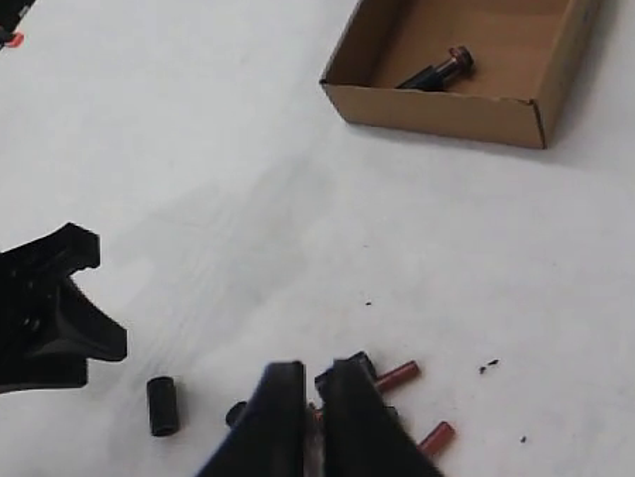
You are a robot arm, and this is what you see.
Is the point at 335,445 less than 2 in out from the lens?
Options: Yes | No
No
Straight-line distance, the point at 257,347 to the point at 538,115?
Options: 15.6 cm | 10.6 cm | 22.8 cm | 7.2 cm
22.8 cm
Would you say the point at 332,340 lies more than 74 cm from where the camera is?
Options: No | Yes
No
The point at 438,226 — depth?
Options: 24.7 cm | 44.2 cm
44.2 cm
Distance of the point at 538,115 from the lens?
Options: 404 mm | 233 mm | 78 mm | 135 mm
404 mm
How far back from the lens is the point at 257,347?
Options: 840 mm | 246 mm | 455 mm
455 mm
